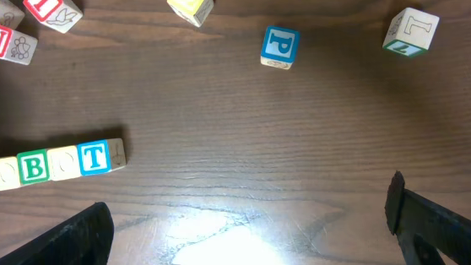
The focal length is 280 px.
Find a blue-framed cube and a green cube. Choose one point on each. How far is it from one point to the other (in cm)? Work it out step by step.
Blue-framed cube: pixel (282, 38), depth ≈ 24.6 cm
Green cube: pixel (34, 172), depth ≈ 25.6 cm
Difference in the image plane ≈ 26.3 cm
Depth difference = 25.6 - 24.6 = 1.0 cm
Straight-line distance = √(difference in the image plane² + depth difference²) = √(26.3² + 1.0²) = 26.3 cm
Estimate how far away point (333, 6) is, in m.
0.275
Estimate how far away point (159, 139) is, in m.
0.282
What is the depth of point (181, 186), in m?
0.280
